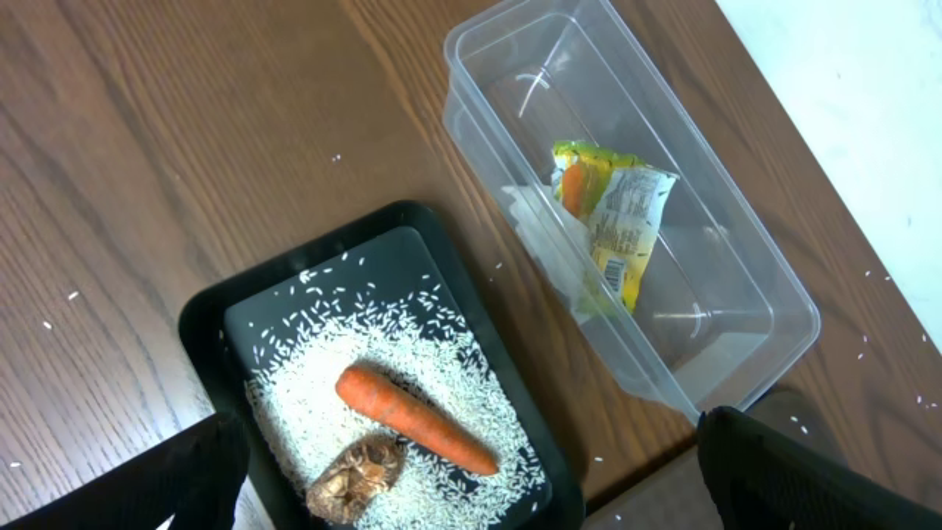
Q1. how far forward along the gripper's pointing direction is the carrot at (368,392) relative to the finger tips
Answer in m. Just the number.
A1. 0.188

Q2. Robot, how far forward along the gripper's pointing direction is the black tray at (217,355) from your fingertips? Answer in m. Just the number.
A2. 0.201

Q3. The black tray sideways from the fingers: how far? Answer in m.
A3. 0.181 to the left

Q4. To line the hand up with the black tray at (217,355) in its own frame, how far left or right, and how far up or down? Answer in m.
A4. 0.181 to the left, then 0.132 down

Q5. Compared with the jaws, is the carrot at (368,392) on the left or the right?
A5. left

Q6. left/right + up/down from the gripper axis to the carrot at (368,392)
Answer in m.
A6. 0.073 to the left, then 0.153 down

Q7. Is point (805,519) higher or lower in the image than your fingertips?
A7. lower

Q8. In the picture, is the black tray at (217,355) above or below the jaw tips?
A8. above

